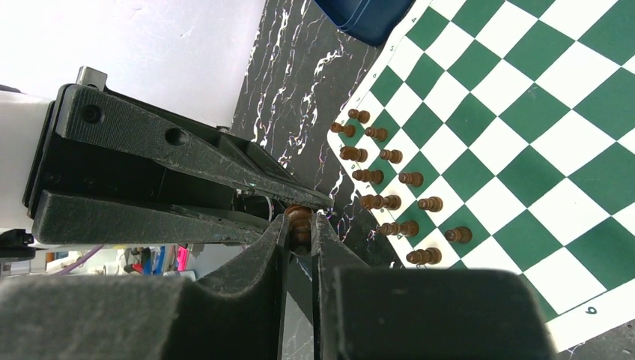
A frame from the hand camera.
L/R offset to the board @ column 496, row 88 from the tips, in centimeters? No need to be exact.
That's 17cm to the right.
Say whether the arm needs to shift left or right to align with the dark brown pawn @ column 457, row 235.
Right!
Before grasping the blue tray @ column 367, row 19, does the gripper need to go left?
no
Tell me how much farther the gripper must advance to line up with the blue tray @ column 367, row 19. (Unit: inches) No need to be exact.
The blue tray @ column 367, row 19: 11in.
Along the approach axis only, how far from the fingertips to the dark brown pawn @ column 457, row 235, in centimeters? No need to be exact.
About 6cm.
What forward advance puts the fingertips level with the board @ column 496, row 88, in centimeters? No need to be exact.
Roughly 16cm ahead of the tips.
